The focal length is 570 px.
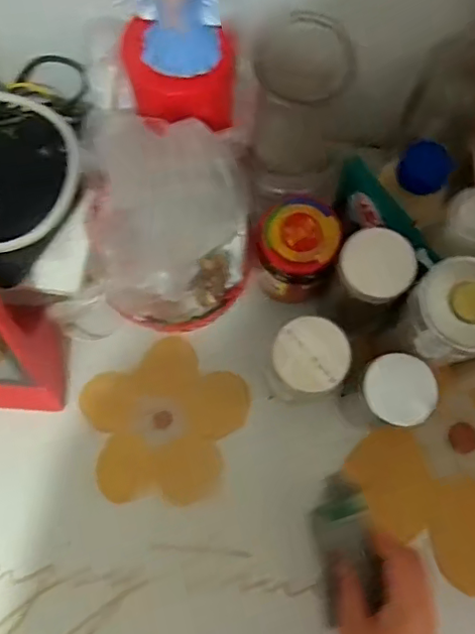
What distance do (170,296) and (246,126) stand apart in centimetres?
15.2

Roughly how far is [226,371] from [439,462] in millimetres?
228

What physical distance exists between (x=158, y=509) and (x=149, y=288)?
9.96 inches

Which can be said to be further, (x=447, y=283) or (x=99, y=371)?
(x=99, y=371)

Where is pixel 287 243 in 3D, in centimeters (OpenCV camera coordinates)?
(4.3, -6.4, 49.2)

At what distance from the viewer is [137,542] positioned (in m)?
0.556

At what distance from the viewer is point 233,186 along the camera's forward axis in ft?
1.433

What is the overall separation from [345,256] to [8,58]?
45.7cm

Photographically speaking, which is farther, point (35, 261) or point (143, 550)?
point (143, 550)

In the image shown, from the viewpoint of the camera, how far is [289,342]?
0.466 metres

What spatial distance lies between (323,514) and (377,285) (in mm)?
182

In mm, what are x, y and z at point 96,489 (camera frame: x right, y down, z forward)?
(-134, 164, 557)

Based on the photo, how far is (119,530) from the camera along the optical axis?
0.555 m

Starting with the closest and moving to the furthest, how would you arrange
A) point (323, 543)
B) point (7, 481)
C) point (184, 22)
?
1. point (184, 22)
2. point (323, 543)
3. point (7, 481)

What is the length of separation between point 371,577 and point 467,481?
0.180 meters

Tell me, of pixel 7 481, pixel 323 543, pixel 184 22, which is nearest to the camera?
pixel 184 22

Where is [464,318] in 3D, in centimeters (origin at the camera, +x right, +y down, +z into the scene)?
(15.8, 0.1, 39.9)

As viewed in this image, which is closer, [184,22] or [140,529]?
[184,22]

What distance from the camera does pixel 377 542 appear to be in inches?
17.20

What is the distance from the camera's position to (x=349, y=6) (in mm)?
477

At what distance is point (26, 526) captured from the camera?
549mm

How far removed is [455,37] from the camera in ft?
1.476

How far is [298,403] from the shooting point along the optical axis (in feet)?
1.842
